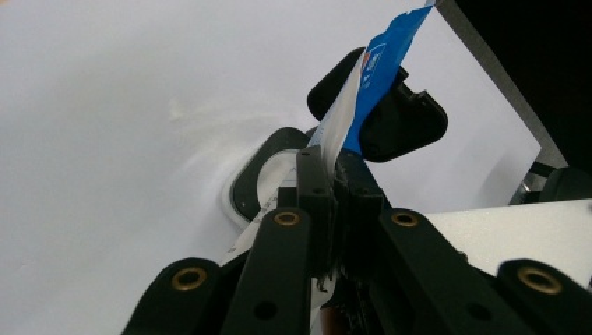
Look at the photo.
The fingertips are 179 millimetres off the table.
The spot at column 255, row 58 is 0 millimetres above the table.
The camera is 280 millimetres above the table.
